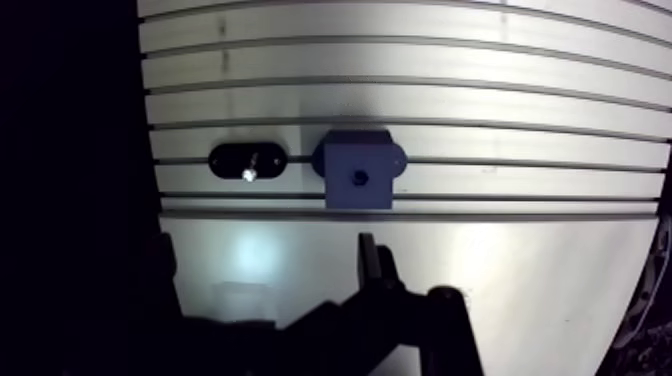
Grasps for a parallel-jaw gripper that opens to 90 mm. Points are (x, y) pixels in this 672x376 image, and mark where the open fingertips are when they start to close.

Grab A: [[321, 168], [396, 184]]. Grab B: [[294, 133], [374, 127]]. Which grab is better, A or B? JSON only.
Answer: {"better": "A", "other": "slips"}

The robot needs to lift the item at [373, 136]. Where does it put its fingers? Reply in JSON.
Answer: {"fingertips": [[320, 168], [397, 168]]}

